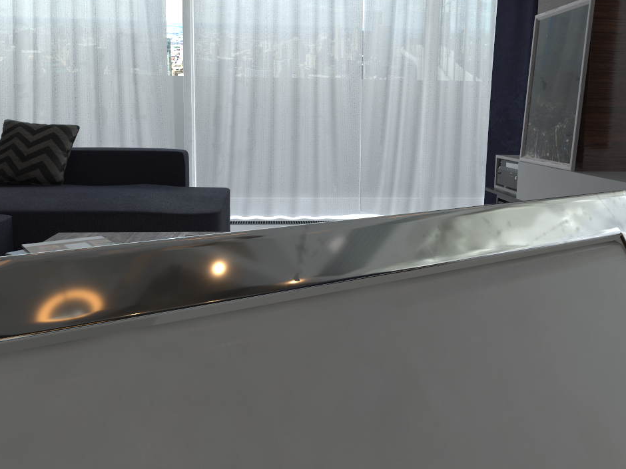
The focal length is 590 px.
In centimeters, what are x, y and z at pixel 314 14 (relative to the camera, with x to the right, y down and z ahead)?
(1, -145, 377)

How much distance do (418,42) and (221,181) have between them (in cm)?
163

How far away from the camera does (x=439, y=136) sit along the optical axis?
4037 millimetres

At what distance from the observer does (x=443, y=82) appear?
13.1 ft

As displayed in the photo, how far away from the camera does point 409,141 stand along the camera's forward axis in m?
4.01

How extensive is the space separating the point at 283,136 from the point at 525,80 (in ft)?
5.58

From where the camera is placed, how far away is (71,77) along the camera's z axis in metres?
3.81

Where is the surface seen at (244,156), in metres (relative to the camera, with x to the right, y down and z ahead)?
(-0.47, -0.53, 3.96)

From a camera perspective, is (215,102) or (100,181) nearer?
(100,181)

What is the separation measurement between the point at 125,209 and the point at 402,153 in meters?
2.13

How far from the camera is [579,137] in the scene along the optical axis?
94.8 inches

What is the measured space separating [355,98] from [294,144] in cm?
52

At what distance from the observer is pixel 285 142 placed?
13.0 ft

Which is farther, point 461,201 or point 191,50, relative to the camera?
point 461,201

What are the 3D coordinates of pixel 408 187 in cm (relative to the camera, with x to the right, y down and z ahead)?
(66, -32, 406)

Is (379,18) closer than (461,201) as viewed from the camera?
Yes

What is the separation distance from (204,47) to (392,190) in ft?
5.22

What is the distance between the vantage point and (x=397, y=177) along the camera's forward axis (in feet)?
13.4

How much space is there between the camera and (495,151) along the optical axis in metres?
4.07

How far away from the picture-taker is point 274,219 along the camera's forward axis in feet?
13.2

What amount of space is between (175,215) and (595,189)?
1.70m
